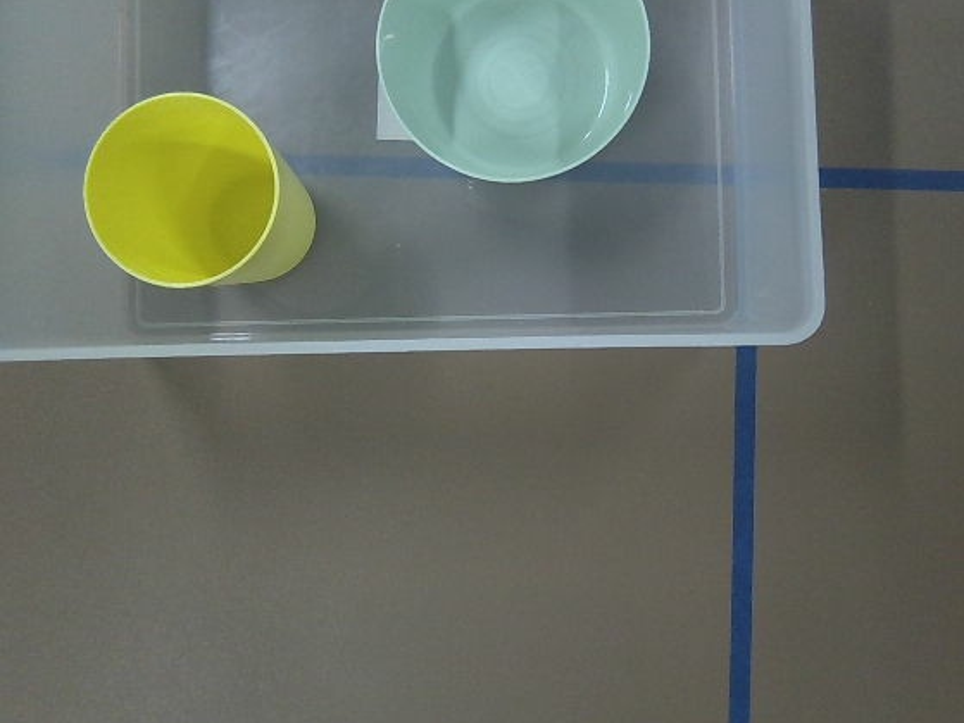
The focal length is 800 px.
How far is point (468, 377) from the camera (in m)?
0.388
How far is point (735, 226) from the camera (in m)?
0.387
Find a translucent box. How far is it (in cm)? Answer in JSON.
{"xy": [778, 257], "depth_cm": 32.8}
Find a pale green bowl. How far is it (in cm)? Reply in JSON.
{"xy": [513, 45], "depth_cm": 39.3}
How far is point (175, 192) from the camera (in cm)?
35.8
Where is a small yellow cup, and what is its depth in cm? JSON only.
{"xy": [181, 188], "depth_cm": 36.1}
